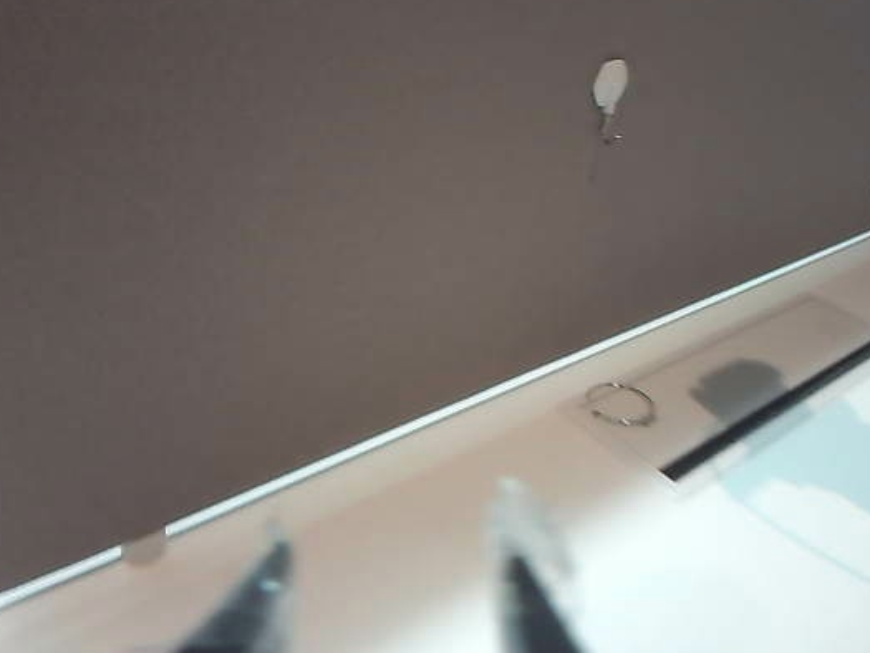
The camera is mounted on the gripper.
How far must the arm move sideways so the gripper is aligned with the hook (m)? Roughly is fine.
right: 0.10
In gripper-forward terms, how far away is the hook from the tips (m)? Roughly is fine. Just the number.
0.43
